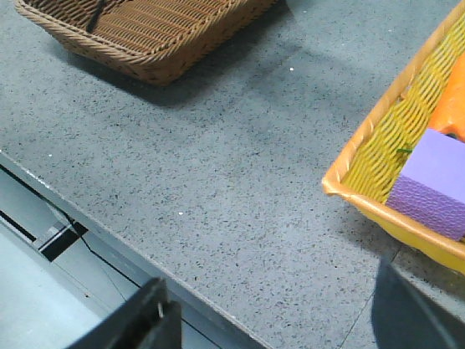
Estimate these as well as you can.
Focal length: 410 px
Q1. In the camera's view, shifting the gripper which way, left or right, would widen the sideways gap to the carrot?
A1. left

Q2. To spot the carrot near the end of an edge-to-edge sweep of the photo, should the sweep begin at the right or left edge?
A2. left

Q3. Suppose a robot must pull the purple block at 443,186, not push it, so it lines up with the image centre. Which side of the purple block at 443,186 should the gripper hold, right or left?
A3. left

Q4. Ignoring the half of the frame that the purple block at 443,186 is in, which half remains to look at, left or right?
A4. left

Q5. If you crop this photo from the top edge downward, is the purple block at 443,186 the last of the two to be cut away, compared with the carrot?
A5. yes

